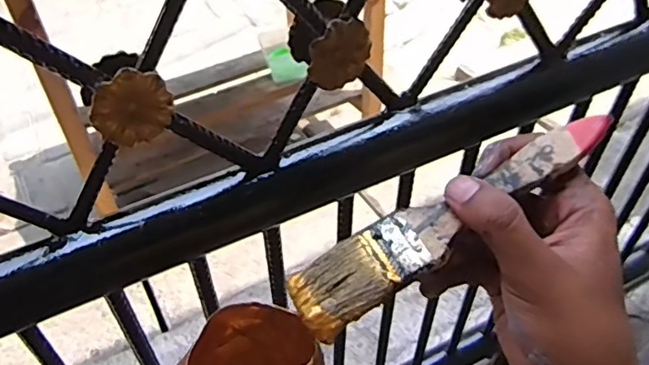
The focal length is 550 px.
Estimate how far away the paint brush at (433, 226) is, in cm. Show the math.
Edges: (308, 329), (603, 114)
Actual size across the view ≈ 17.6 cm
Size in pixels = √((603 - 308)² + (329 - 114)²) = 365 px
Distance = focal length × actual size / size in pixels = 550 × 17.6 / 365 = 26.5 cm
